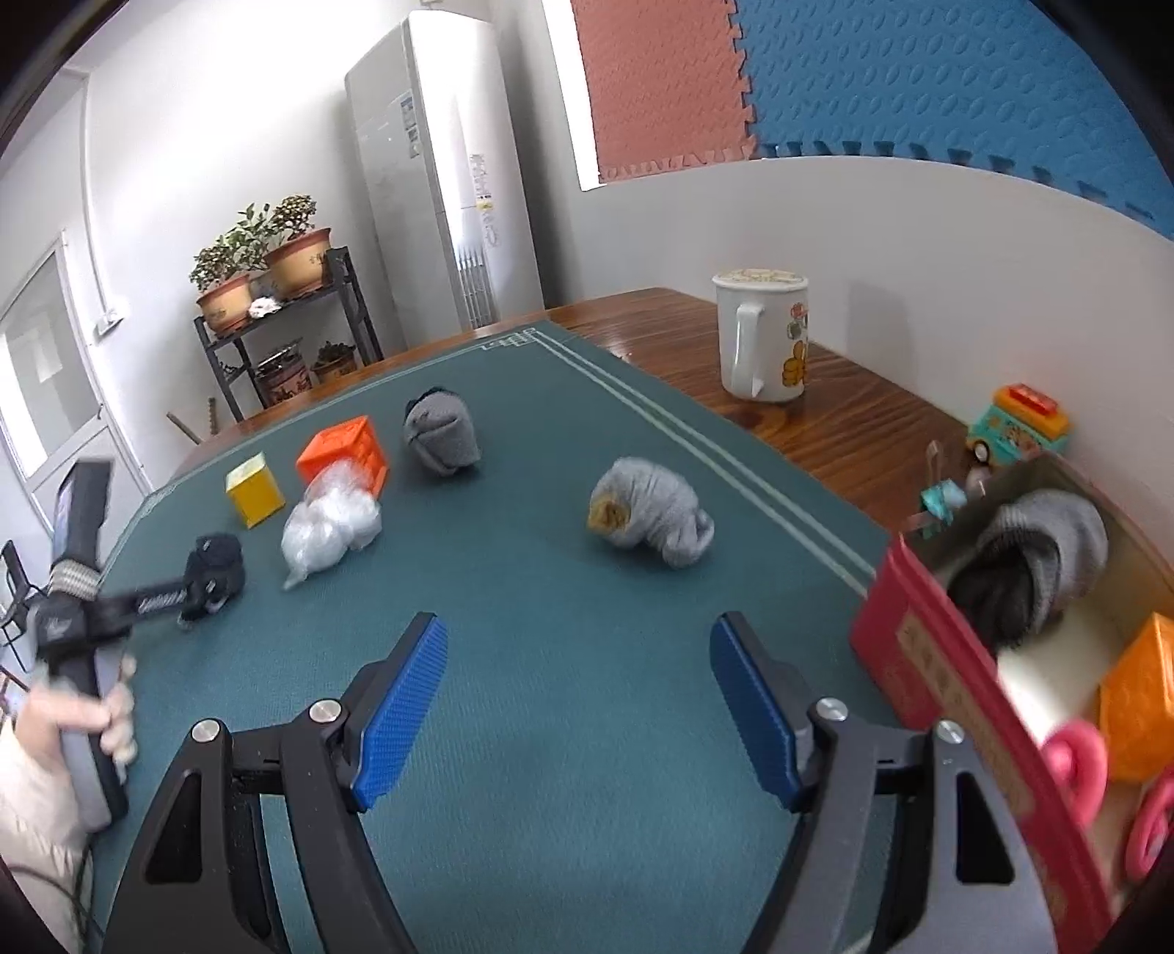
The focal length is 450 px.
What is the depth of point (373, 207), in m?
1.18
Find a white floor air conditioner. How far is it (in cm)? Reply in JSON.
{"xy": [448, 169], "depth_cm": 97.6}
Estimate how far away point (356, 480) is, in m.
0.29
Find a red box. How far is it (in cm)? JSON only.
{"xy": [947, 661], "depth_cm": 10.2}
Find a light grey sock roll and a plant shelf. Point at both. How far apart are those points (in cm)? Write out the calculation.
Light grey sock roll: pixel (654, 514), depth ≈ 21.2 cm
Plant shelf: pixel (283, 331), depth ≈ 142.8 cm
Difference across the image ≈ 138.2 cm
Depth difference = 142.8 - 21.2 = 121.6 cm
Total distance = √(difference across the image² + depth difference²) = √(138.2² + 121.6²) = 184.1 cm
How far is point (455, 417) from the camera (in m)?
0.31
